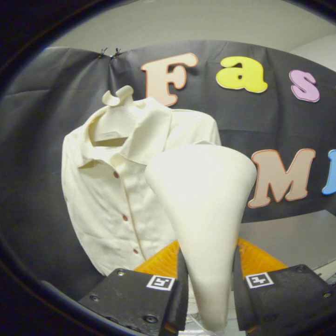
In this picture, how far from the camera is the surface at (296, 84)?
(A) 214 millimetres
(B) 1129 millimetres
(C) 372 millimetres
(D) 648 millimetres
C
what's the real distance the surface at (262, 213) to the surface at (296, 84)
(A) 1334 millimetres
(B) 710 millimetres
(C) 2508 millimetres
B
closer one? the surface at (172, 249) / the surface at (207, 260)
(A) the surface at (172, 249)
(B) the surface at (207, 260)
B
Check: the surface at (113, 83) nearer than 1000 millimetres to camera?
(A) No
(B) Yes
B
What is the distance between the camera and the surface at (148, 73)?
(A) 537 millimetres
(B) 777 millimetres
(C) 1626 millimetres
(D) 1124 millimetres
A
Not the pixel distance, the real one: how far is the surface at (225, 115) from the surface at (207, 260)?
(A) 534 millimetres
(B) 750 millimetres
A
